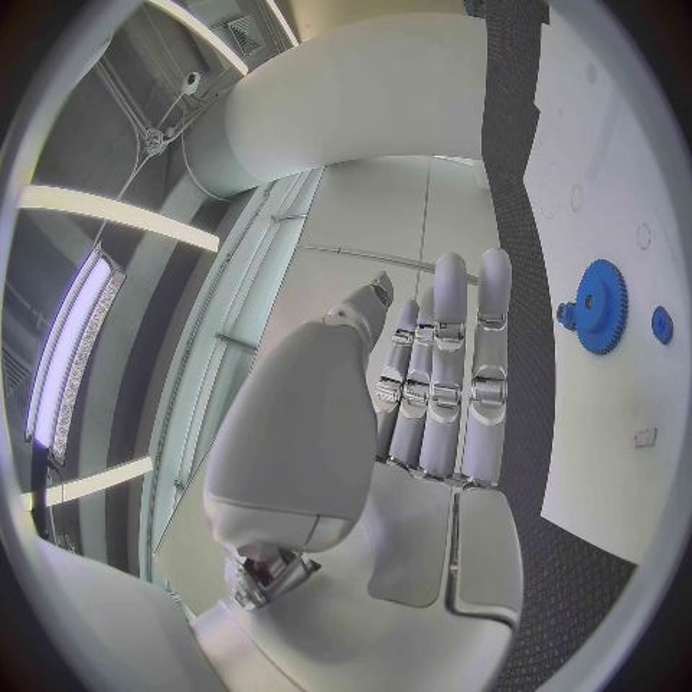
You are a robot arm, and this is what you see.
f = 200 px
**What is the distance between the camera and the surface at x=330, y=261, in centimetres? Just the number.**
128.7

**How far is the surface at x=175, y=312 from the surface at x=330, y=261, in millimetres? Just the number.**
1572

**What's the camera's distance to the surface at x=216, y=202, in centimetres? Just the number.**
158.1

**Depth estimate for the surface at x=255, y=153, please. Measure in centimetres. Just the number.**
103.2

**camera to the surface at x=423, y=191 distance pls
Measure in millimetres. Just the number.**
1196

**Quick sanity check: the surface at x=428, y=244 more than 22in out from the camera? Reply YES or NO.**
YES

